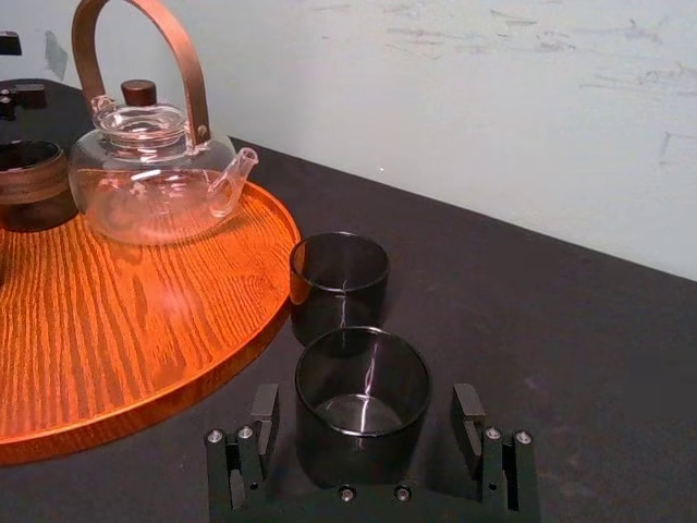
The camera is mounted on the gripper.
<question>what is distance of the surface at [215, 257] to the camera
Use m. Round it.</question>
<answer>0.36 m</answer>
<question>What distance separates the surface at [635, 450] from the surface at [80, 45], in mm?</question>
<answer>489 mm</answer>
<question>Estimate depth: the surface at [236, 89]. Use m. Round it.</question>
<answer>0.56 m</answer>
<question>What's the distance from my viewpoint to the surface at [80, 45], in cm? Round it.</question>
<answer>35 cm</answer>
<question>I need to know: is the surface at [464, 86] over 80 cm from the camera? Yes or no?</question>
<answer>No</answer>
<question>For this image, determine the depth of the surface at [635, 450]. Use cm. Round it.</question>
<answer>24 cm</answer>
